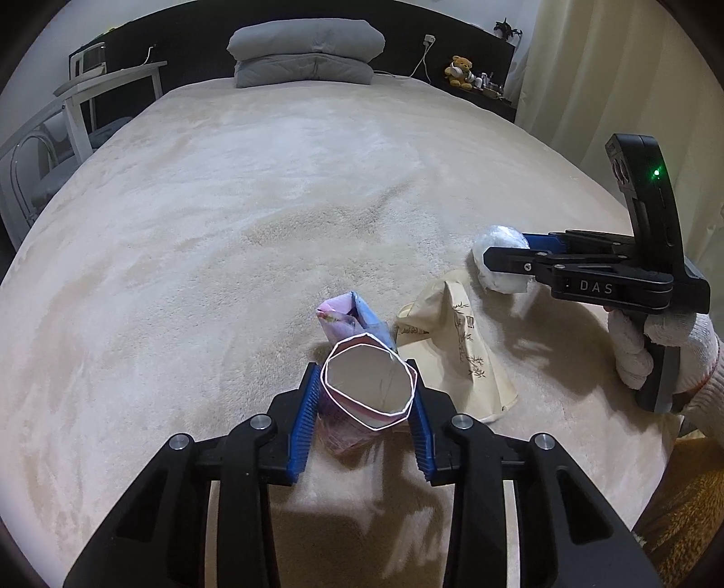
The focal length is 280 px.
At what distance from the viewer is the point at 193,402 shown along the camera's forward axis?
0.12m

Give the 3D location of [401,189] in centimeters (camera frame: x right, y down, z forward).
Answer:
(3.9, -11.7, 27.3)

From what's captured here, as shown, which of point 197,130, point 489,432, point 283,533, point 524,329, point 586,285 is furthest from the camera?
point 197,130

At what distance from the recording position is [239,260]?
0.18m

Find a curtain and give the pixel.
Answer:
(588, 68)

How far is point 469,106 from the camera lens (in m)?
0.89

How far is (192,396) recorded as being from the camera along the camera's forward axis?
120mm

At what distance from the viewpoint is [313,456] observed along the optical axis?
119 mm

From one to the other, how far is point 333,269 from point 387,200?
10.6 centimetres

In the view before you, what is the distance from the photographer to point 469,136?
20.35 inches

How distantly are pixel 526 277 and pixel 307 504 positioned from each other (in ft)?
0.65

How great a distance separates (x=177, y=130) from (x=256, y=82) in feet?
2.31

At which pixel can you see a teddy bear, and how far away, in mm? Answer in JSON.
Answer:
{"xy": [459, 70], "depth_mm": 1299}

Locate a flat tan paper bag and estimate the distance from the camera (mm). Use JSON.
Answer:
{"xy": [457, 344], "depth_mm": 125}

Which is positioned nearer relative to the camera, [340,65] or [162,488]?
[162,488]

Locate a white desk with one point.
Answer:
(113, 77)

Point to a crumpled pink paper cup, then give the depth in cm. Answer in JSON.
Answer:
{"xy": [369, 385], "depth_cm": 8.6}

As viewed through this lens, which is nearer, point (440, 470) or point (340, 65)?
point (440, 470)

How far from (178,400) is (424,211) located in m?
0.25

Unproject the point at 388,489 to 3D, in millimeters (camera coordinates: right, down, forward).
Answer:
(12, 91, 113)

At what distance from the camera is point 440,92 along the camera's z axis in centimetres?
106.6

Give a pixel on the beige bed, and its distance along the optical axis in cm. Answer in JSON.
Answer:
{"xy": [272, 204], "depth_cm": 23.2}

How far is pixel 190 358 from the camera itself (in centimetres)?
13.3
